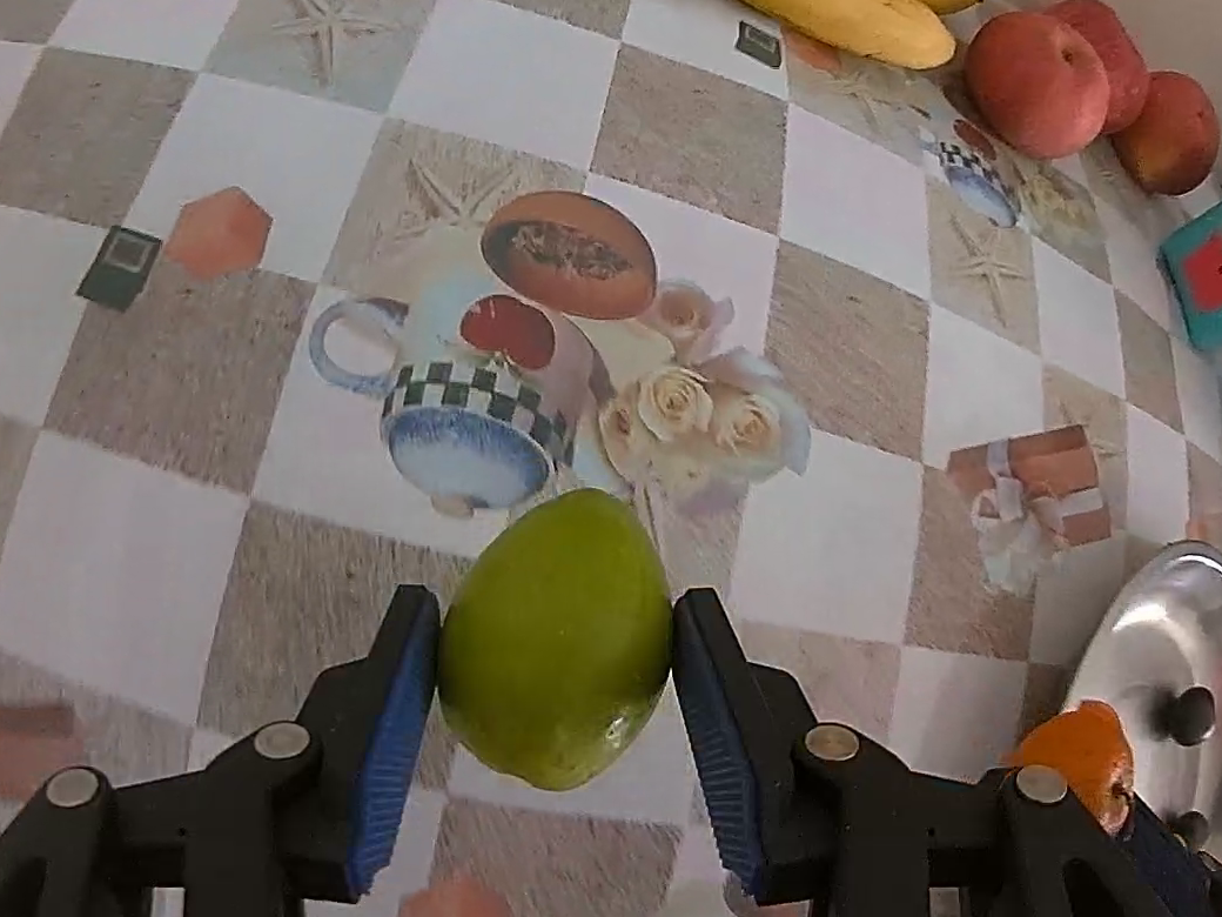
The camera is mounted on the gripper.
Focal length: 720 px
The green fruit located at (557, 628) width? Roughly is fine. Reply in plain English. roughly 4 centimetres
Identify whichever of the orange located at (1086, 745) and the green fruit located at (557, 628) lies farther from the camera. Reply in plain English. The orange, by depth.
